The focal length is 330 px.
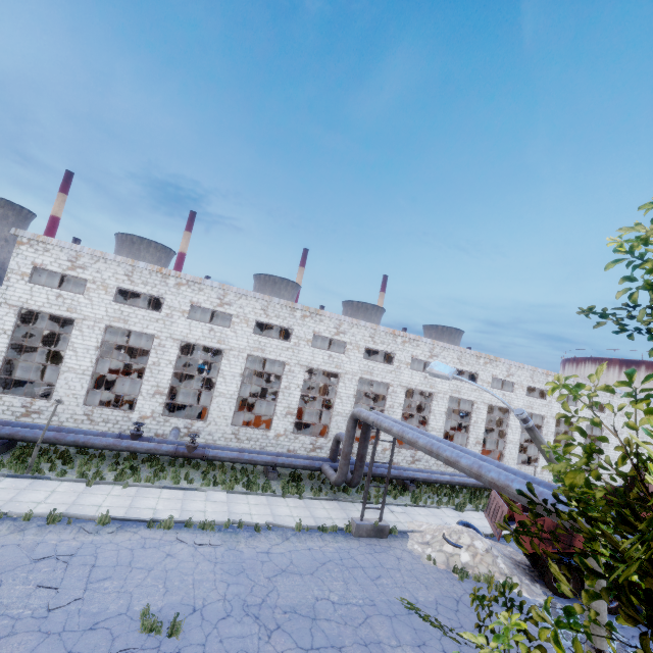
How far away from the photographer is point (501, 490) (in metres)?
8.77

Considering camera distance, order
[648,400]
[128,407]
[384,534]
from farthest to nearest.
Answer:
[128,407], [384,534], [648,400]

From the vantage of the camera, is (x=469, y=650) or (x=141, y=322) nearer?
(x=469, y=650)

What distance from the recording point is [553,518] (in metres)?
7.46

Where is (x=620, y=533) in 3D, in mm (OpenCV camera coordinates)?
(2314, 1624, 2566)

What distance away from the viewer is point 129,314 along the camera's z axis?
69.3 ft

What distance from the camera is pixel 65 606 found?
8227 mm

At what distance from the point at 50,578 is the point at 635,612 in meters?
12.8

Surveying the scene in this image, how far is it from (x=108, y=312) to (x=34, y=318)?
6.76m

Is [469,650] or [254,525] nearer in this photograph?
[469,650]

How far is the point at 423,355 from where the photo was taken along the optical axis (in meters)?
28.4

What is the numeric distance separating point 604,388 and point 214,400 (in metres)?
22.7

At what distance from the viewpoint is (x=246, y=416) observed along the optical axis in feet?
85.5

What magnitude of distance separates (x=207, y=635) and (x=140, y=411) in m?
15.9

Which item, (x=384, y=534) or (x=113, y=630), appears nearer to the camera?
(x=113, y=630)

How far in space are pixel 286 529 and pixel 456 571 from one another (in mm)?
7213

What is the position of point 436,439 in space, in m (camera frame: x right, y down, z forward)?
(4.35, 4.48, 12.96)

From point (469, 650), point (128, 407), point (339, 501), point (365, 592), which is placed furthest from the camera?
point (128, 407)

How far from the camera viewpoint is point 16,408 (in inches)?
749

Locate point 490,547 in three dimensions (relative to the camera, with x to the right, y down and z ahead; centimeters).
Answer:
(743, 1003, 1482)

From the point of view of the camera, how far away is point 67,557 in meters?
9.83

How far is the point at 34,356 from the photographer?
78.5ft

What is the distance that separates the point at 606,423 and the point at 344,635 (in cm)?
4022
